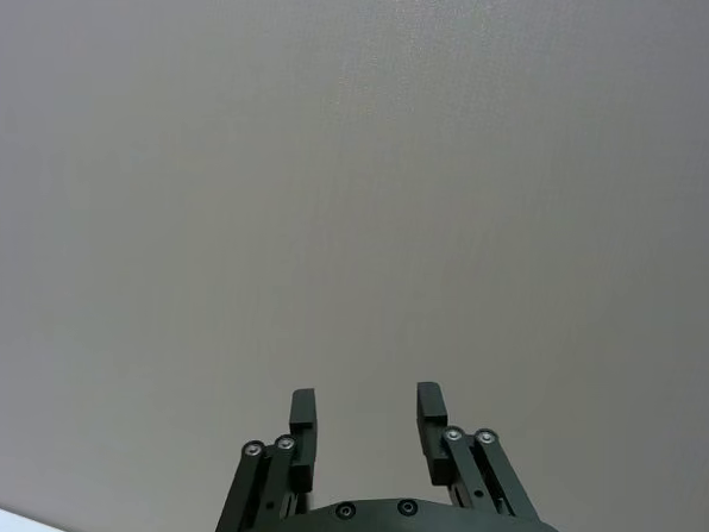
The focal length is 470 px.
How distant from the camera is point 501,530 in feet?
0.315

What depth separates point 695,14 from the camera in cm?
19.7

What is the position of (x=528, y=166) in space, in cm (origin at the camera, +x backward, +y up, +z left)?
(-22.2, 4.8, -8.3)

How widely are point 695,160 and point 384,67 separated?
0.148 metres

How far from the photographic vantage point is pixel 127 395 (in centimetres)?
29.3

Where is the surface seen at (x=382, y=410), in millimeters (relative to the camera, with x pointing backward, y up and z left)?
(-260, -80, -16)

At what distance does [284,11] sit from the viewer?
0.234 meters

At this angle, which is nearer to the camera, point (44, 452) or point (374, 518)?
point (374, 518)

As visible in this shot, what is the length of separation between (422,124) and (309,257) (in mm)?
90

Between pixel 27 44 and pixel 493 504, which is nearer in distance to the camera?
pixel 493 504

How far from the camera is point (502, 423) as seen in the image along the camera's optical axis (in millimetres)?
247

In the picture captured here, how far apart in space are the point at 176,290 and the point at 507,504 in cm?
21.6

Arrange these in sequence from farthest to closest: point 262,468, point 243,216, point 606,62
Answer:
1. point 243,216
2. point 606,62
3. point 262,468

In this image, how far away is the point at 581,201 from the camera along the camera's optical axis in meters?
0.220

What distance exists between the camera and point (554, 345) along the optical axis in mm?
234

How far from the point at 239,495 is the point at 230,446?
6.97 inches

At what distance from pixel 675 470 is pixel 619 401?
4.5cm

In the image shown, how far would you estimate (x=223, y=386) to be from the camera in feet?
0.913

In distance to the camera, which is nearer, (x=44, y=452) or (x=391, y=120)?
(x=391, y=120)

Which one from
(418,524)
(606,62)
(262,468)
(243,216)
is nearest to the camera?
(418,524)

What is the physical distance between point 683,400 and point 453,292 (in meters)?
0.122

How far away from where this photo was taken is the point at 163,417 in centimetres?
29.1

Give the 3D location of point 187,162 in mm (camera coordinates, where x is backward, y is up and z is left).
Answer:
(-258, 57, 92)
